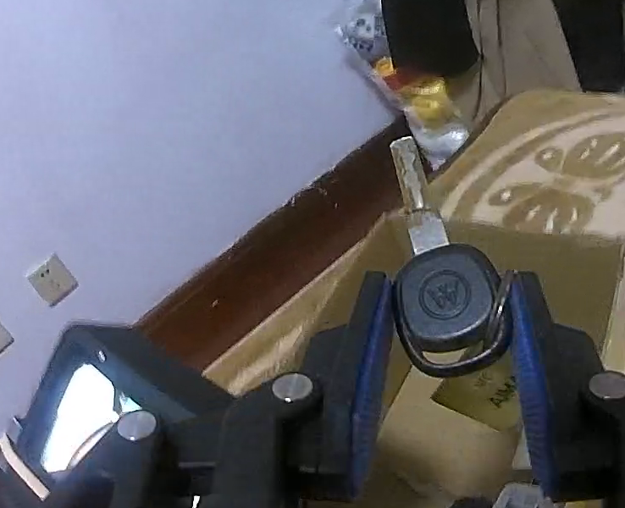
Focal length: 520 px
the point at column 624, row 130 distance from viewpoint: 45.3 cm
further back: the point at column 341, row 339 or the point at column 291, row 442: The point at column 341, row 339
the point at column 520, row 309/the point at column 96, row 276 closer to camera: The point at column 520, row 309
the point at column 539, row 28/the point at column 592, row 142 farther from lens: The point at column 539, row 28
